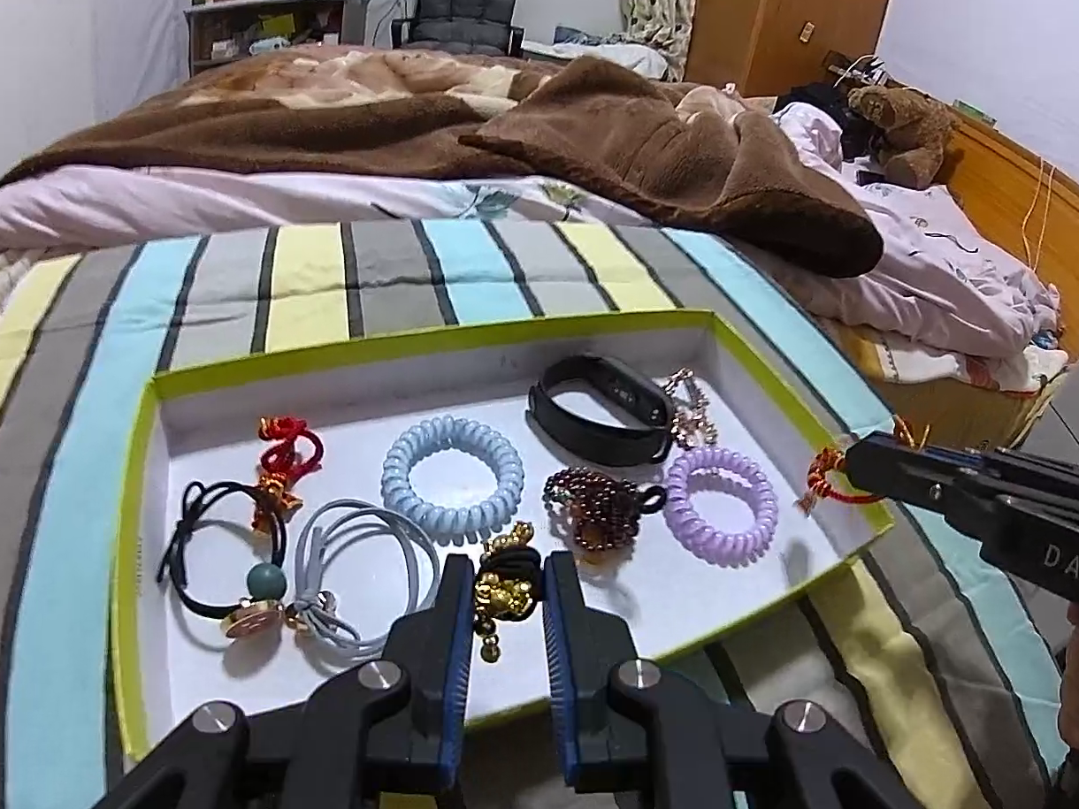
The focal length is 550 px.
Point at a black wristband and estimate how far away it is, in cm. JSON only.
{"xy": [609, 445], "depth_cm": 21.8}
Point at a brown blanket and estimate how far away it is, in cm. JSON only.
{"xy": [683, 153], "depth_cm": 57.2}
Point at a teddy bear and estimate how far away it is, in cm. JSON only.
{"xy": [914, 121], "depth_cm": 97.1}
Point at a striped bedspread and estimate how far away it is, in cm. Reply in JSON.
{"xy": [94, 316], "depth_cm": 24.9}
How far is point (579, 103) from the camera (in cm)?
66.6
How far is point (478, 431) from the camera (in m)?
0.220
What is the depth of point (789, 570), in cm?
20.1
